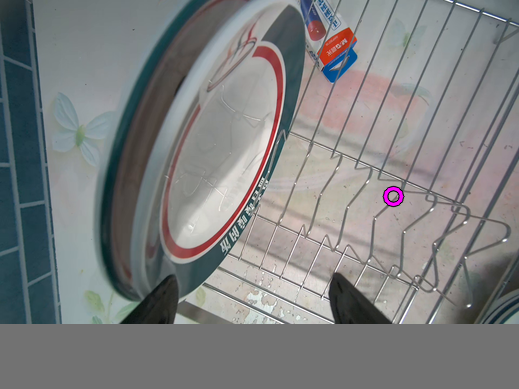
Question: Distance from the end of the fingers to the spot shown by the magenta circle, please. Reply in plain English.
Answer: approx 9.7 in

